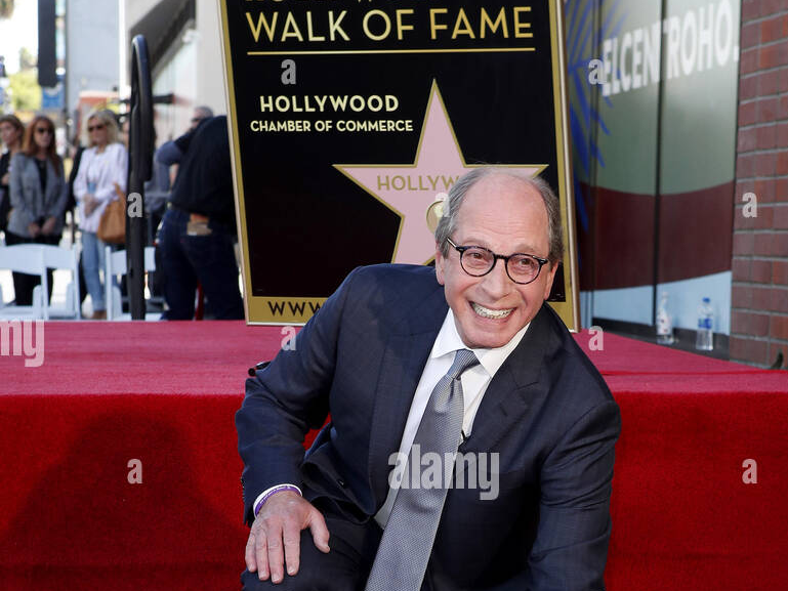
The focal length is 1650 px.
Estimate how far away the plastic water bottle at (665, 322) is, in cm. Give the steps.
Edges: (662, 292), (666, 345)
Physical span ~ 25.0 cm
Span in the image = sqrt((666 - 662)**2 + (345 - 292)**2) = 53 px
Depth = focal length * physical span / span in the image = 1650 * 25.0 / 53 = 778.3 cm
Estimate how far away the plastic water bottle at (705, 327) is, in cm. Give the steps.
Edges: (705, 296), (704, 352)
Physical span ~ 23.7 cm
Span in the image = sqrt((705 - 704)**2 + (352 - 296)**2) = 56 px
Depth = focal length * physical span / span in the image = 1650 * 23.7 / 56 = 698.3 cm
